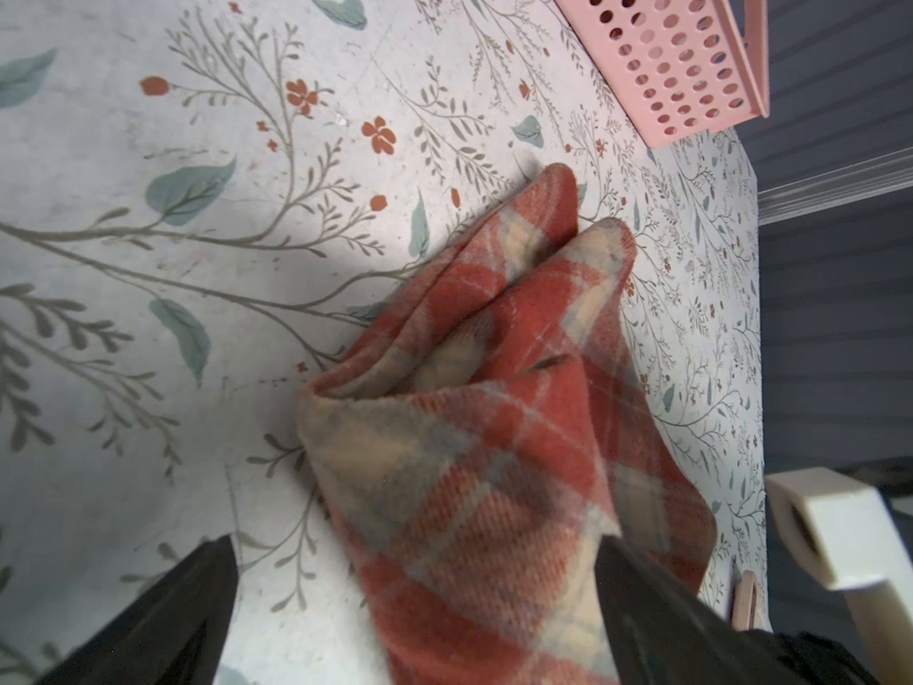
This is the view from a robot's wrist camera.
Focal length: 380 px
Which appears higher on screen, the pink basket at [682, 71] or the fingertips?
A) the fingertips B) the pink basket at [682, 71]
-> B
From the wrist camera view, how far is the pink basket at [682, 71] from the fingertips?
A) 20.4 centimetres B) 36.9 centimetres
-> B
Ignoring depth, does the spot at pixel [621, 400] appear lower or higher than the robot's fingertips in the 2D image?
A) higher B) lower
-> A
